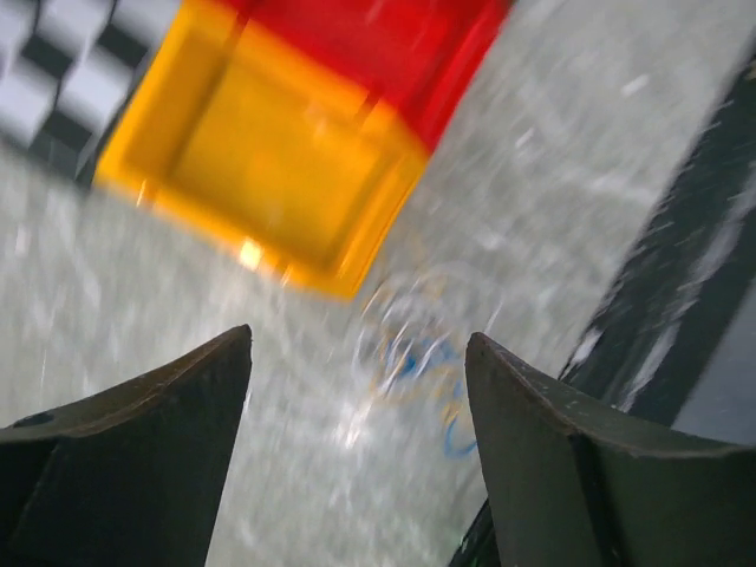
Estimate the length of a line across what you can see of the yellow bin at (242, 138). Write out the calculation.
Actual size: about 17.8 cm
Opposite edges: (142, 85), (391, 222)
Apparent size = sqrt((391 - 142)^2 + (222 - 85)^2) = 284 px
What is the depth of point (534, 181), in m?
0.383
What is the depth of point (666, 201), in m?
0.398
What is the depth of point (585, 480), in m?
0.065
